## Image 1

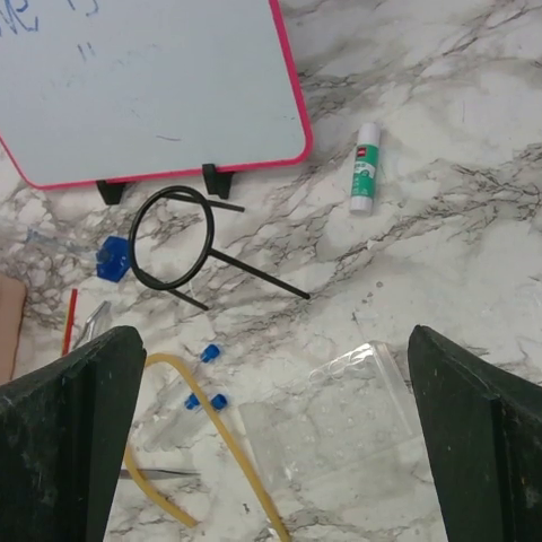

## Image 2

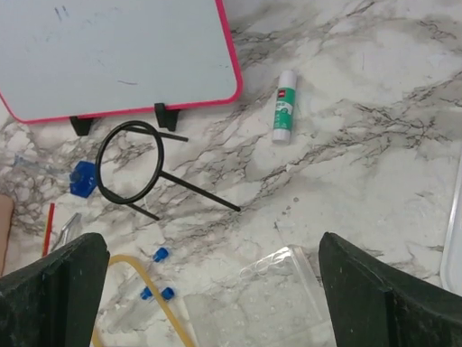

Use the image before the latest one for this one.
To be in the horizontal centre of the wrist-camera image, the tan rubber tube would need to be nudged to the right.
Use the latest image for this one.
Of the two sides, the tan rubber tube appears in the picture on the left.
